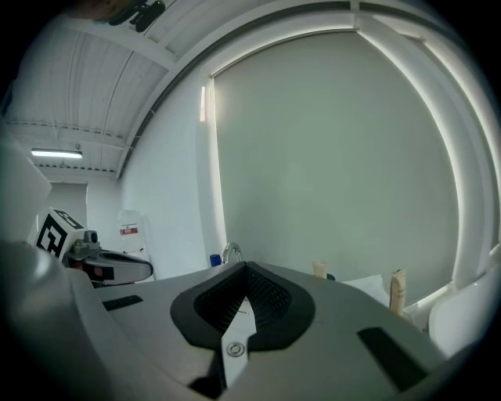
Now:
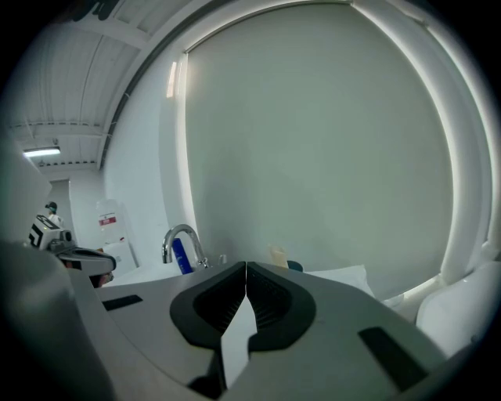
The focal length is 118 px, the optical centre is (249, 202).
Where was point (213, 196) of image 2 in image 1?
[246, 215]
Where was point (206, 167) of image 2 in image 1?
[240, 188]
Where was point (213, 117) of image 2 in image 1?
[246, 144]
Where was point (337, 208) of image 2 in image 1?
[356, 227]
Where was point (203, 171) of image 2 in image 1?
[237, 192]
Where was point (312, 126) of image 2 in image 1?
[336, 158]
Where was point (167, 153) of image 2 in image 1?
[202, 174]
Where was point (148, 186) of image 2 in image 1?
[181, 202]
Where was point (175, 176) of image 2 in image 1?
[210, 195]
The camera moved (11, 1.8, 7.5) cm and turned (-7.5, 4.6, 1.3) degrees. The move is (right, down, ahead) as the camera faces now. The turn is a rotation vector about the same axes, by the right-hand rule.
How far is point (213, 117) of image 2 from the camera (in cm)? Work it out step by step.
In image 1: (246, 144)
Lens distortion: too large to triangulate
Depth by eye ≈ 50.8 cm
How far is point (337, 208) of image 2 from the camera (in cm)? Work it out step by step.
In image 1: (356, 227)
Lens distortion: too large to triangulate
Depth by eye ≈ 36.9 cm
